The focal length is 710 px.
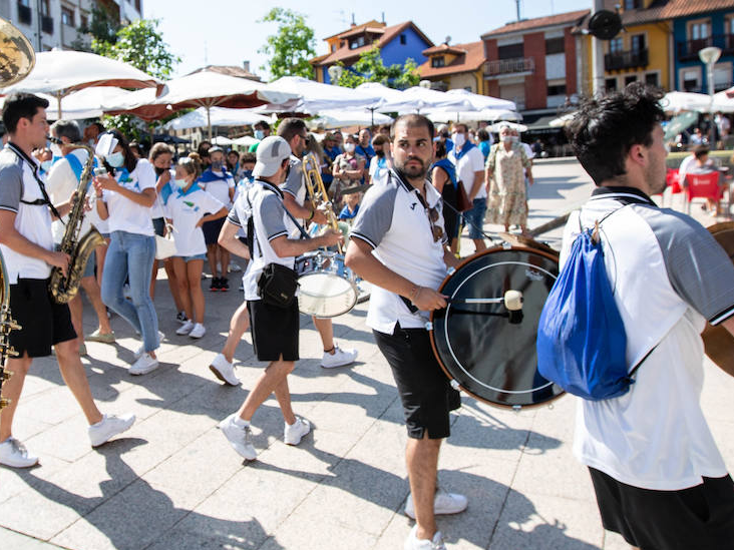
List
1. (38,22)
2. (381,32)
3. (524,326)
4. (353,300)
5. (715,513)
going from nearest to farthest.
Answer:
(715,513), (524,326), (353,300), (38,22), (381,32)

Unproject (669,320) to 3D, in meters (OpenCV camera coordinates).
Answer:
(0.81, 0.12, 2.05)

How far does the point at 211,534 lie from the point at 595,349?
2177mm

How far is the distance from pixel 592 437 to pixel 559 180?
25855 mm

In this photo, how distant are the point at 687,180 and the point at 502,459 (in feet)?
33.9

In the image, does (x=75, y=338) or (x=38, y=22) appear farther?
(x=38, y=22)

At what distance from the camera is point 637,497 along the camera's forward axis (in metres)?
2.13

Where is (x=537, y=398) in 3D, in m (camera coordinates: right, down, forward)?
(0.64, 0.47, 2.85)

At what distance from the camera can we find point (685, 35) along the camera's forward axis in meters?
48.7

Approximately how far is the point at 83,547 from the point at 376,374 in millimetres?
2968

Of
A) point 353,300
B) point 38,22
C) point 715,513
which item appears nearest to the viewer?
point 715,513

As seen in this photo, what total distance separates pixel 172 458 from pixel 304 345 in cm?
257

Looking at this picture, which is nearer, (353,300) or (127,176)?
(353,300)

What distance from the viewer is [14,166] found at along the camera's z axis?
3655 millimetres

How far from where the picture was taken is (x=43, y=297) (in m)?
3.82

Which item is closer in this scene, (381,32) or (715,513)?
(715,513)

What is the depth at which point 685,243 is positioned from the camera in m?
2.00

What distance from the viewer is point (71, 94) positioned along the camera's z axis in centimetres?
900

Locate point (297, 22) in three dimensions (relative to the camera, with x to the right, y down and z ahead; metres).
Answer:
(-3.74, -13.32, 36.48)

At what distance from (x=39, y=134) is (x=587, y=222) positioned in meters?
3.01

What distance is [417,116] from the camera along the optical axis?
328 centimetres

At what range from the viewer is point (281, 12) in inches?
1433

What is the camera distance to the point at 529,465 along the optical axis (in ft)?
13.7
